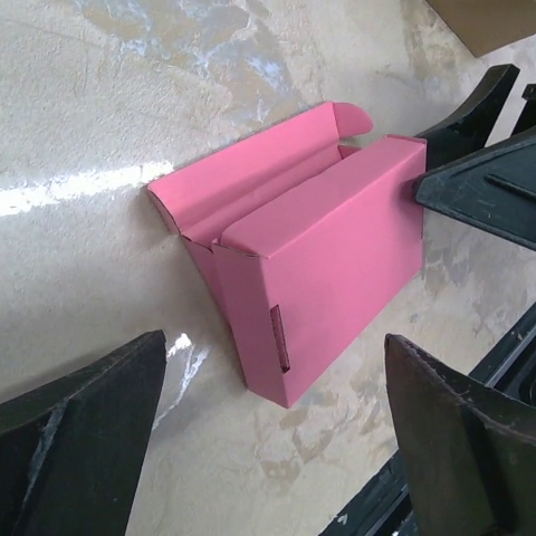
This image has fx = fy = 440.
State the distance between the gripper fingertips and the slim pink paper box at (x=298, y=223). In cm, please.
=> Approximately 4.8 centimeters.
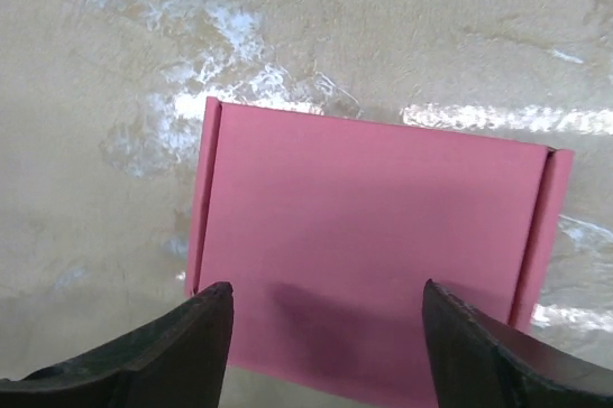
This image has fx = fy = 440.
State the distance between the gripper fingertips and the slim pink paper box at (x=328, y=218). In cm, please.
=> Approximately 2.8 centimeters.
